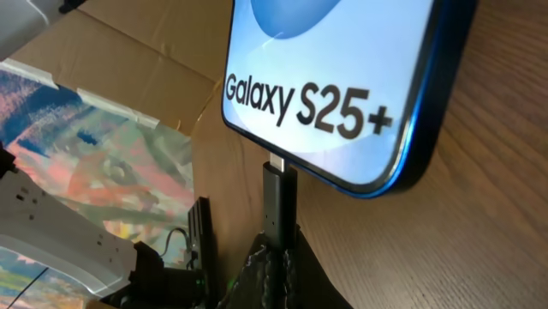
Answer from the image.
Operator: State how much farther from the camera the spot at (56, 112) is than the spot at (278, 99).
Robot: Roughly 71.9 cm.
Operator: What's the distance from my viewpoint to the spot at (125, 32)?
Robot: It's 71.4 cm away.
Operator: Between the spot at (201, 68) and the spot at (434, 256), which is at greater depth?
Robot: The spot at (201, 68), by depth.
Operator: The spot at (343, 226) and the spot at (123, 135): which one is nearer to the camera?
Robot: the spot at (343, 226)
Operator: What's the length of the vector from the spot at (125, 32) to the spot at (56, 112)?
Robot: Around 31.9 cm, point to point.
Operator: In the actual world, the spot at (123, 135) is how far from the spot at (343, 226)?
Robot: It comes to 80.4 cm.
